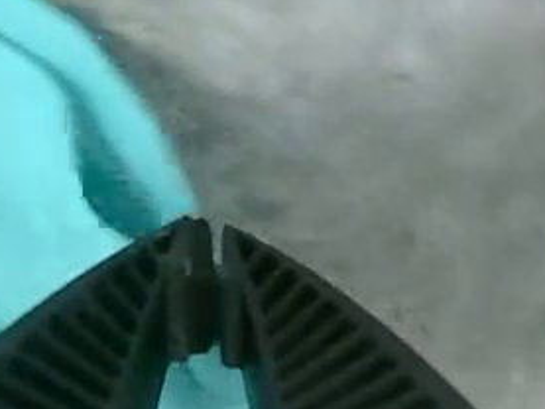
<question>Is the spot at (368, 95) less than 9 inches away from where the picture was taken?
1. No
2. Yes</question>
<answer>2</answer>
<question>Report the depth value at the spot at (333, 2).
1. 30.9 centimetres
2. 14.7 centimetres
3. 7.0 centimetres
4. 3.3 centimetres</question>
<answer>2</answer>
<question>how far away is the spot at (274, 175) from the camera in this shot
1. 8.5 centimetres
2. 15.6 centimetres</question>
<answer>2</answer>
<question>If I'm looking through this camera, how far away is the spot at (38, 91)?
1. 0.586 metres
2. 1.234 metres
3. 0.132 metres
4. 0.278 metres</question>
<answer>3</answer>
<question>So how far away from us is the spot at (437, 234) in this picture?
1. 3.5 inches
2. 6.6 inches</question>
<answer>2</answer>
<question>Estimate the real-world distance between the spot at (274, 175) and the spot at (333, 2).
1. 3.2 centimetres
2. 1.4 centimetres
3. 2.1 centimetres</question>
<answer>1</answer>
